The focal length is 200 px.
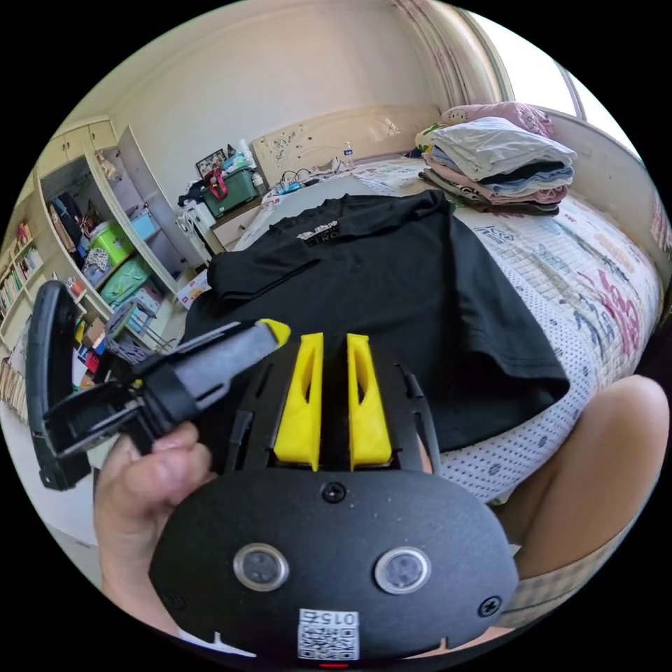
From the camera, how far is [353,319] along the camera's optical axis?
0.205m

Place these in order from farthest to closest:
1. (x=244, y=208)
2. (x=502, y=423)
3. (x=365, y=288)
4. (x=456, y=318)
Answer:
(x=244, y=208) > (x=365, y=288) > (x=456, y=318) > (x=502, y=423)

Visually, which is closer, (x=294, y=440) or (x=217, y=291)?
(x=294, y=440)

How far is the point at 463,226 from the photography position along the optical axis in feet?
0.823

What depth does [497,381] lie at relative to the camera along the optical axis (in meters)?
0.114

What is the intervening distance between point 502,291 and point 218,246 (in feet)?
6.763

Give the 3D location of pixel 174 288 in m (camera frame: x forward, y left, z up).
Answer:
(1.611, 1.715, 0.563)

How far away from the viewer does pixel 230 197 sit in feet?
4.389

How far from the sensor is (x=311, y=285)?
272mm

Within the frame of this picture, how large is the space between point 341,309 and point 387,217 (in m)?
0.231

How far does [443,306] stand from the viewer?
0.175 m

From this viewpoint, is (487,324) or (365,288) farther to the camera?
(365,288)

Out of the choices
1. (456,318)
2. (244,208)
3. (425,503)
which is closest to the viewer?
(425,503)

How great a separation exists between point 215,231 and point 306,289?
172.3 cm

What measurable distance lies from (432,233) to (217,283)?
372mm

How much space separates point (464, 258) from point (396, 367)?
19.3 cm

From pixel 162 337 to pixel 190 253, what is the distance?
1126 millimetres

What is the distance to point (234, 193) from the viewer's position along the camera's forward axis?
1321 mm

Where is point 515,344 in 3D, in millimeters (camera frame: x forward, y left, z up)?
(119, -140, -1)

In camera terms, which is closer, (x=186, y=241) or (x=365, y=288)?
(x=365, y=288)

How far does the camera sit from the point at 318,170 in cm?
126.6

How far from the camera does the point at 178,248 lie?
1.819 meters

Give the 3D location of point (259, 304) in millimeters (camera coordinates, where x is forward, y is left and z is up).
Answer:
(286, 121, 59)
